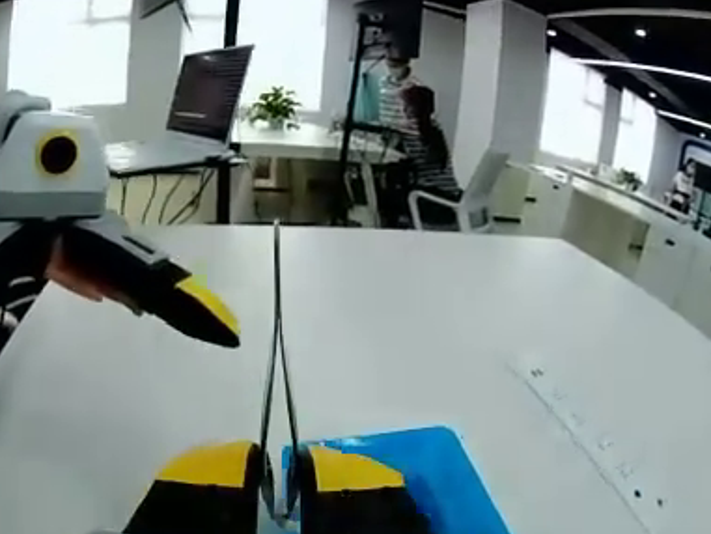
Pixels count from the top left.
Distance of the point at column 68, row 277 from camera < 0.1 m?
nope

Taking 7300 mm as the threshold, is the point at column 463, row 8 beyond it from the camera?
nope

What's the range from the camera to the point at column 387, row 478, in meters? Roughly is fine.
Maybe 0.09 m.

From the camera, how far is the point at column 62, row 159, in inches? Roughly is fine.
It's about 7 in away.

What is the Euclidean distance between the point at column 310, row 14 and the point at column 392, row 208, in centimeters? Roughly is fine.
About 291 cm apart.

